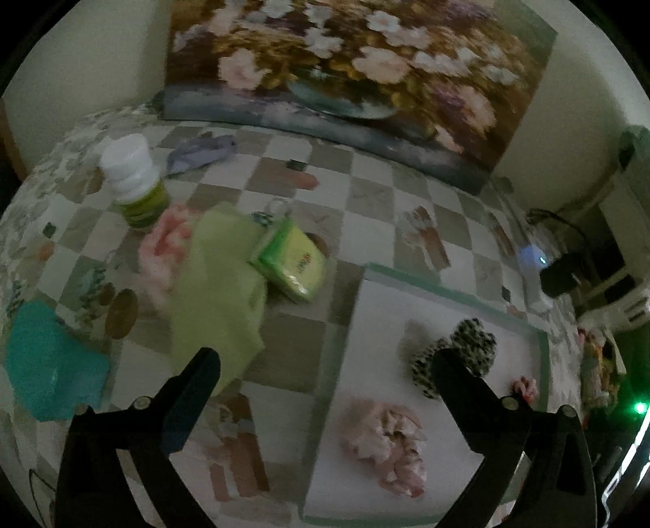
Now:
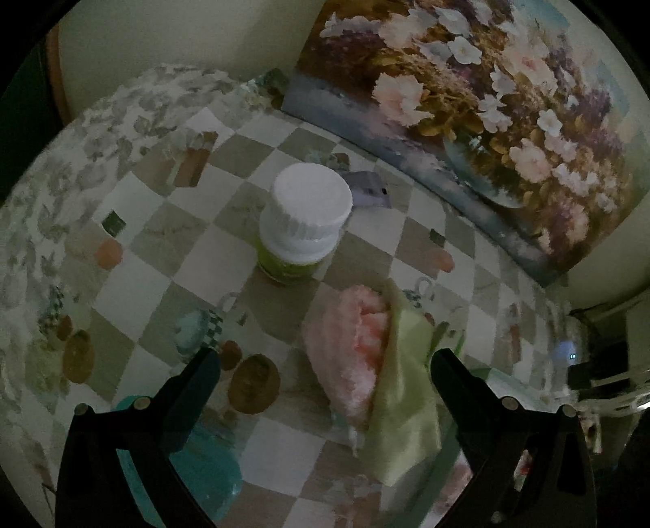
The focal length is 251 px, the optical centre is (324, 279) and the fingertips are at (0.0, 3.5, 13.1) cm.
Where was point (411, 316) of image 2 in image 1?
[221, 217]
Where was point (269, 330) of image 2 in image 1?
[134, 269]
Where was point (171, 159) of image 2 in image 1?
[84, 178]
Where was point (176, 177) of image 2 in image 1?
[88, 189]
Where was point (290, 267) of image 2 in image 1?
[129, 209]
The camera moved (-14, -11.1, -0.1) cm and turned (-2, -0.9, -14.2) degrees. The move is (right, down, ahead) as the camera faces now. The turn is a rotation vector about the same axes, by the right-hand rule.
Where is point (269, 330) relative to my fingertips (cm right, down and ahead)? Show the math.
In image 1: (134, 269)
Lens distortion: too large to triangulate
Depth by eye ≈ 21.1 cm
Right of the camera ≈ -4.8 cm
Down from the camera ≈ 4.5 cm
From the fingertips = (right, down, depth) − fingertips = (-4.8, 4.5, 21.1) − (0.0, 3.5, 13.1) = (-4.8, 1.0, 8.0) cm
Would closing now pinch that exact spot? no
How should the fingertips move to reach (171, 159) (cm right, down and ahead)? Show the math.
In image 1: (84, 178)
Lens distortion: too large to triangulate
Depth by eye ≈ 22.6 cm
Right of the camera ≈ -17.7 cm
Down from the camera ≈ -13.8 cm
From the fingertips = (right, down, depth) − fingertips = (-17.7, -13.8, 22.6) − (0.0, 3.5, 13.1) = (-17.7, -17.3, 9.5) cm
Would closing now pinch that exact spot? no
